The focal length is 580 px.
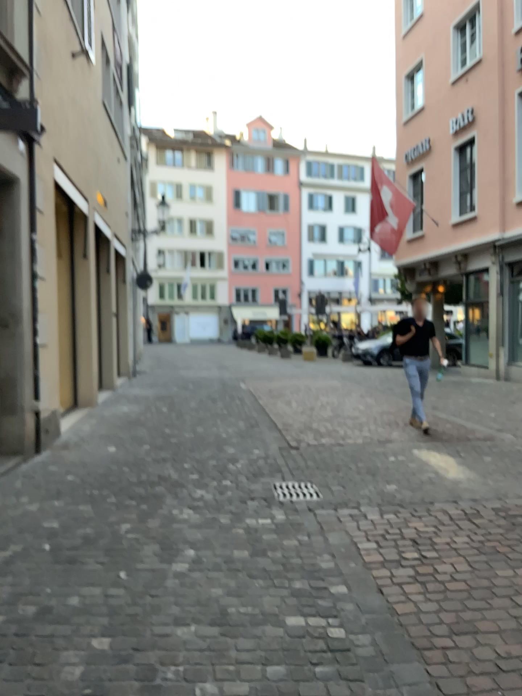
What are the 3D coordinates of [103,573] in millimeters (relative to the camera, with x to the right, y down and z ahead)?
(-799, 1191, 2973)

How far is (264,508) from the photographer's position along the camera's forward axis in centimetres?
406

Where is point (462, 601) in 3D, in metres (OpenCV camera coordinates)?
(0.94, 1.22, 2.72)

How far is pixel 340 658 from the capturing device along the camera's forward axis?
232cm

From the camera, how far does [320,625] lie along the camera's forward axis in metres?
2.54

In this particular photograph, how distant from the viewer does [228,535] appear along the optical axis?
354cm

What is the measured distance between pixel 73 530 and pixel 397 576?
1934 mm

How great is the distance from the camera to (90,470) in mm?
4930

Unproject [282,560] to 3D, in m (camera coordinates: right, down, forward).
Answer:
(0.12, 1.20, 3.19)

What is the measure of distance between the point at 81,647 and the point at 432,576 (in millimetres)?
1727

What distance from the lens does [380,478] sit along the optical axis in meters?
4.73

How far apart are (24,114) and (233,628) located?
4.01 m

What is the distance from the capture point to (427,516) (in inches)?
151

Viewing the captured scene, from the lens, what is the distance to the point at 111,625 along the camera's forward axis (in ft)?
8.13

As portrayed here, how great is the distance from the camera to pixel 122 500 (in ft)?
13.6
